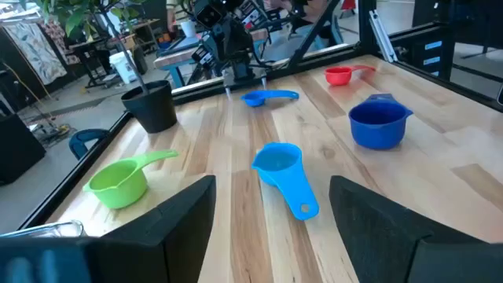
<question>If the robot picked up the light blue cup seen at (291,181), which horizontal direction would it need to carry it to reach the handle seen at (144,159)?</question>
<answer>left</answer>
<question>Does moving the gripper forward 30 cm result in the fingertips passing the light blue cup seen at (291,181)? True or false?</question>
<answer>true</answer>
